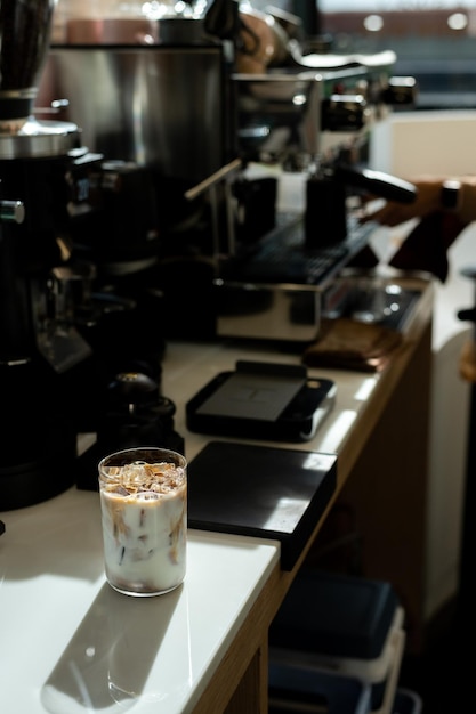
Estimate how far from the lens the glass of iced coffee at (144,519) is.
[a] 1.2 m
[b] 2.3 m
[a]
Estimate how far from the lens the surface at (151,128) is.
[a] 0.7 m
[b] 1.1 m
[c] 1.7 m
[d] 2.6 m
[c]
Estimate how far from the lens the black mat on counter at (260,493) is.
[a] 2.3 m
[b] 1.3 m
[b]
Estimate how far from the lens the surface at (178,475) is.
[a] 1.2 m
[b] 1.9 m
[a]
